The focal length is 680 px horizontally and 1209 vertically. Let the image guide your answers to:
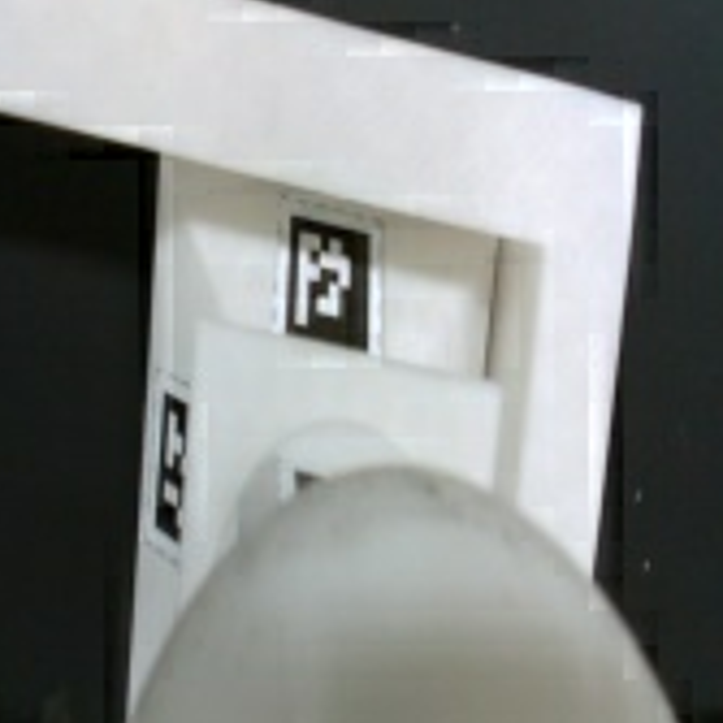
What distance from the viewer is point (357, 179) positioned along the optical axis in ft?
0.484

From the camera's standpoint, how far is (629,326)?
7.60 inches

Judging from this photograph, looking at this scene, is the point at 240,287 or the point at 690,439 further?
the point at 690,439

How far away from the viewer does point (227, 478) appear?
4.61 inches

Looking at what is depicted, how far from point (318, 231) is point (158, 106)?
1.65 inches

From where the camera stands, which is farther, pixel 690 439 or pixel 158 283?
pixel 690 439

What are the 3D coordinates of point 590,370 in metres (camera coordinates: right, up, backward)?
(0.052, -0.001, -0.159)

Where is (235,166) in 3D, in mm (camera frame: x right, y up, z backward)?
(-27, 23, -144)

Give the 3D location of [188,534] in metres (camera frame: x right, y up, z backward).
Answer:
(-0.030, -0.017, -0.117)

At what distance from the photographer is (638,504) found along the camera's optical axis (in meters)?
0.198

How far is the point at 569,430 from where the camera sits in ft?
0.522

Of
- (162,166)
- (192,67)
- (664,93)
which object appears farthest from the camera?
(664,93)

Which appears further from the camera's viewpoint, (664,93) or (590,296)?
(664,93)

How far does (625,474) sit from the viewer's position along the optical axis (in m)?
0.197

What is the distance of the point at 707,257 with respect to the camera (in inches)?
7.65

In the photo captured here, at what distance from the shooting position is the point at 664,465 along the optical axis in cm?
19.8

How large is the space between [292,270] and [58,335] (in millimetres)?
63

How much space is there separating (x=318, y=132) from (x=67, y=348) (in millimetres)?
76

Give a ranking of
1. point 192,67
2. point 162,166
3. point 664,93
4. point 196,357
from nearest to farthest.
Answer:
point 196,357 < point 192,67 < point 162,166 < point 664,93

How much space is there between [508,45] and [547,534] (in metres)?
0.072

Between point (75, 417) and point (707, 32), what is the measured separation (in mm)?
176

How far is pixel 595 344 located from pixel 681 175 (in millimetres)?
53

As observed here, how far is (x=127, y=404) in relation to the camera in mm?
176
